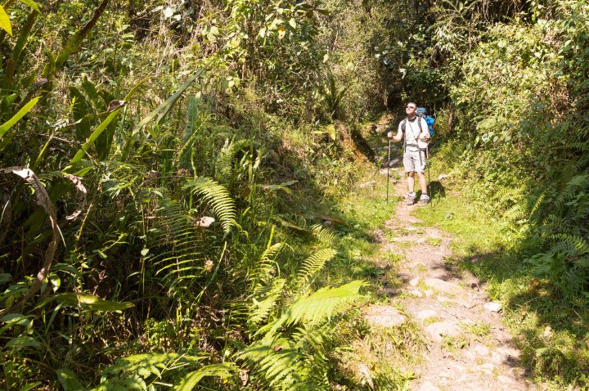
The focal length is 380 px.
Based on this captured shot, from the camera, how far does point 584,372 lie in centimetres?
327

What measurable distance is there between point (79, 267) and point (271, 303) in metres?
1.33

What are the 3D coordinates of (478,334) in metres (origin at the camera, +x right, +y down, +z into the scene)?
(1.92, 1.45, 3.99)

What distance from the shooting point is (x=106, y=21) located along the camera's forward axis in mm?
5965

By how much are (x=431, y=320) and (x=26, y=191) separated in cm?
384

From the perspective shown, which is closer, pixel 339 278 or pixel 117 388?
pixel 117 388

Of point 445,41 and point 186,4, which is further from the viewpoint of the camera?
point 445,41

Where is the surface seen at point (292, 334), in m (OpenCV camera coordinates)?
(-0.02, 1.04, 2.86)

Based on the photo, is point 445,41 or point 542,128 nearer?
point 542,128

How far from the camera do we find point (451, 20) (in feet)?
35.7

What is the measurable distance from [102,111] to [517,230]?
6.05 m

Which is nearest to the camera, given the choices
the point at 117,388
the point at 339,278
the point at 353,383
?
the point at 117,388

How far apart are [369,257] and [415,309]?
1342mm

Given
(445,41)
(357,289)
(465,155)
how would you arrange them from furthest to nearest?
(445,41)
(465,155)
(357,289)

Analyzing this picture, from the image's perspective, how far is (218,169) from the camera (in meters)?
4.13

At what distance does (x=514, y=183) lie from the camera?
7000 millimetres

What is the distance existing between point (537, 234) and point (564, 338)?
7.10ft

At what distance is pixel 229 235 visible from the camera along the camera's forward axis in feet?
11.8

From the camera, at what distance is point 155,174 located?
304 centimetres

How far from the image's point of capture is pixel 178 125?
13.0 ft

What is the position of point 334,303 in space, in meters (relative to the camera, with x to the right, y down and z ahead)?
(0.23, 0.62, 2.20)

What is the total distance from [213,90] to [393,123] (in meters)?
10.9

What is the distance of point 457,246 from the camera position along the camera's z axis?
606 cm
